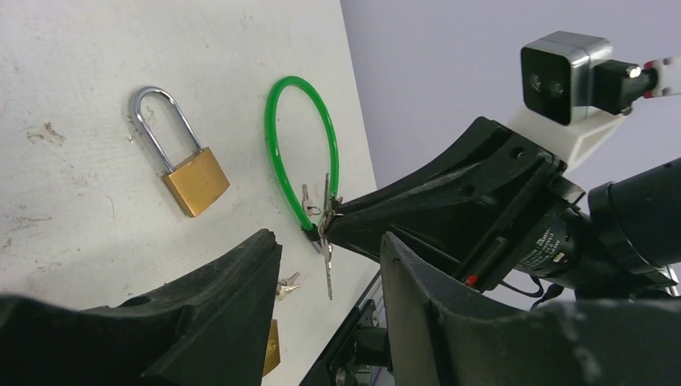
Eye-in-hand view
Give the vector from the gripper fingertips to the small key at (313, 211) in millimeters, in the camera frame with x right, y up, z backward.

[-33, -4, -373]

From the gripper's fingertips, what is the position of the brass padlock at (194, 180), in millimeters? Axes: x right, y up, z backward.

[-127, 32, -168]

